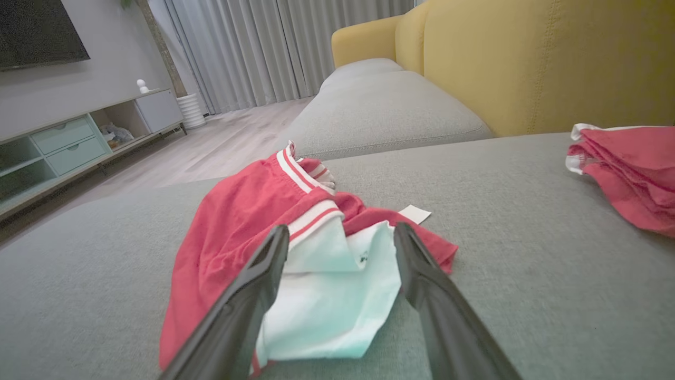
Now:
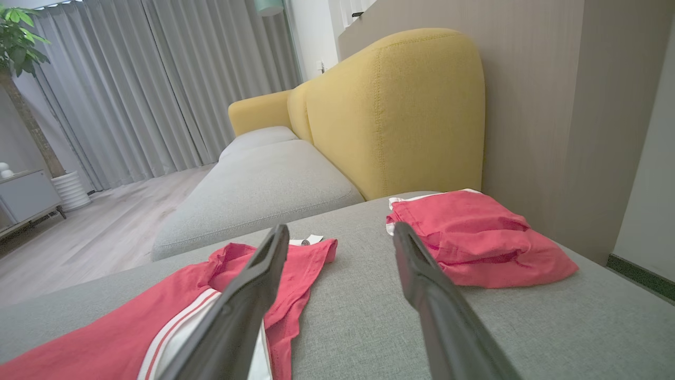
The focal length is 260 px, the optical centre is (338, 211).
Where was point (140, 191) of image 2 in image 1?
[245, 117]
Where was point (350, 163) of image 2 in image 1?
[483, 94]
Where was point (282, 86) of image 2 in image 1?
[391, 13]
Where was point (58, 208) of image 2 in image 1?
[181, 125]
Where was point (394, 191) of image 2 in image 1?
[546, 129]
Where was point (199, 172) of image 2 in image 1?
[297, 105]
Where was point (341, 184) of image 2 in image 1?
[470, 117]
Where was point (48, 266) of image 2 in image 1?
[175, 171]
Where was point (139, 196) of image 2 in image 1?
[244, 121]
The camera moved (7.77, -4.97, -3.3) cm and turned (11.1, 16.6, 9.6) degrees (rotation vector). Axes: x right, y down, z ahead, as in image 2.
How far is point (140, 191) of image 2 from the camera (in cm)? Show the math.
Same point in image 1: (245, 117)
Lens distortion: small
With the camera's turn undone = (245, 117) rotated by (-11.1, -16.6, -9.6) degrees = (142, 185)
Parallax in y = 185 - 191 = -6 px, too small to triangulate
Estimated depth ~ 276.0 cm
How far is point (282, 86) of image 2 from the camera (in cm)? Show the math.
Same point in image 1: (391, 13)
Lens distortion: small
With the camera's turn undone = (391, 13) rotated by (-11.1, -16.6, -9.6) degrees = (287, 84)
Parallax in x = 287 - 282 = 5 px, too small to triangulate
Estimated depth ~ 333.0 cm
